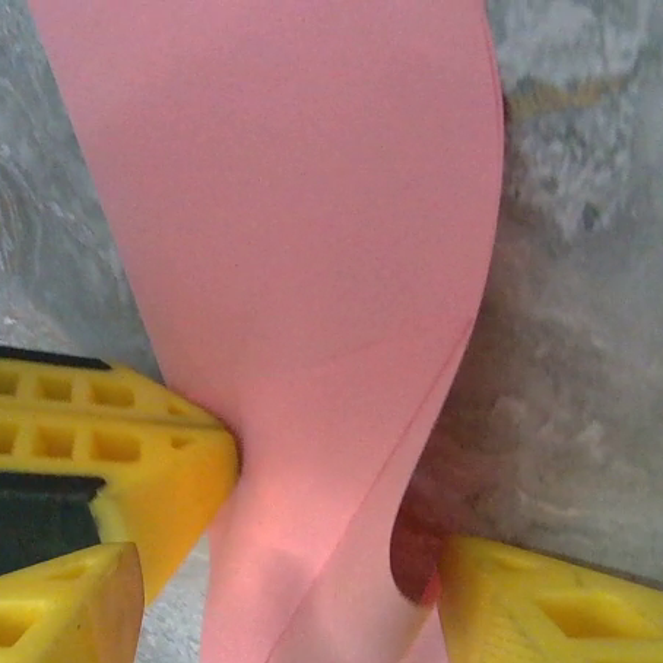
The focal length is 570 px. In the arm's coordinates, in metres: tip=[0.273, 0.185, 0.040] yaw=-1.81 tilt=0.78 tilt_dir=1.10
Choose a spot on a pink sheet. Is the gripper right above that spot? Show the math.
Pink sheet: at (292, 154)
Going straight down, the gripper lands at: (381, 504)
Offset right in the picture ≈ -0.019 m
Offset up in the picture ≈ 0.065 m
Picture right, in the arm's axes = (cos(yaw), sin(yaw)) = (cos(-1.81), sin(-1.81)) = (-0.237, -0.972)
Picture up, in the arm's axes = (-sin(yaw), cos(yaw)) = (0.972, -0.237)
Move = offset right × picture right + offset up × picture up = -0.019 × (-0.237, -0.972) + 0.065 × (0.972, -0.237) = (0.068, 0.003) m
Goal = tip + move = (0.273, 0.185) + (0.068, 0.003) = (0.341, 0.188) m
Length of the move = √(0.068² + 0.003²) = 0.068 m
Lined up (within 0.02 m)? 0.068 ≥ 0.02, so no
